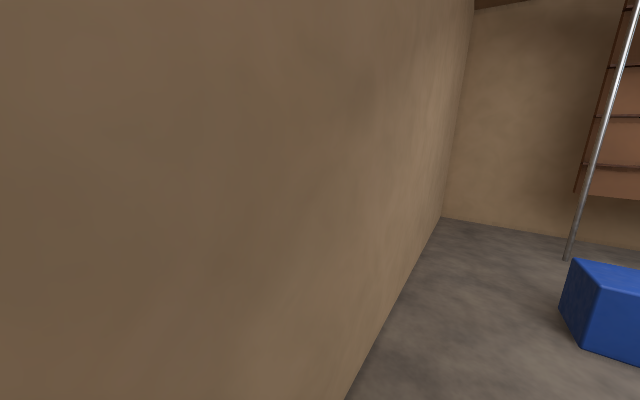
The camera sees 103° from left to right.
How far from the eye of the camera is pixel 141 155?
0.31 metres

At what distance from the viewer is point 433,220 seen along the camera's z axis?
3621mm

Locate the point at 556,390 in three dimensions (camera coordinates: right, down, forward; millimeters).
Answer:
(1219, 982, 1314)

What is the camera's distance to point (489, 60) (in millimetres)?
3924

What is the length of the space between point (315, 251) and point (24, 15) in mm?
642

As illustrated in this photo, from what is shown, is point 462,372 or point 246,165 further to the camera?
point 462,372

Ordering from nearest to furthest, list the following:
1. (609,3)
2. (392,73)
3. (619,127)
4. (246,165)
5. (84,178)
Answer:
(84,178) → (246,165) → (392,73) → (619,127) → (609,3)

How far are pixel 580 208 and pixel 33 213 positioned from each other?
13.323ft

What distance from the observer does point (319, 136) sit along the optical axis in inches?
25.60

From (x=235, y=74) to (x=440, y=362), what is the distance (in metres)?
1.74

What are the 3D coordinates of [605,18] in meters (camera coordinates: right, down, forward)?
(3.650, -2.320, 3.261)

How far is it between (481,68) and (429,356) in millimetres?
4319

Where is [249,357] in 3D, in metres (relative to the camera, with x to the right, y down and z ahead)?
(-0.152, 0.339, 0.548)

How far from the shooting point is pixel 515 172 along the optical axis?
3.98 metres

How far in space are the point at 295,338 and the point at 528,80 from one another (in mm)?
4838

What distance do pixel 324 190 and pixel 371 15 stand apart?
22.78 inches

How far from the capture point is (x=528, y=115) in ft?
12.44

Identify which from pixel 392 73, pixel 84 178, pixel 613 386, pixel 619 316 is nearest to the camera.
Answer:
pixel 84 178

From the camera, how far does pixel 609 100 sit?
8.461ft

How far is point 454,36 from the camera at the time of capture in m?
2.49

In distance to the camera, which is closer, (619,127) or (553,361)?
(553,361)

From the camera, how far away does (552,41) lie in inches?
139.37

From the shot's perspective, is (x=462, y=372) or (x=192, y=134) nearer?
(x=192, y=134)
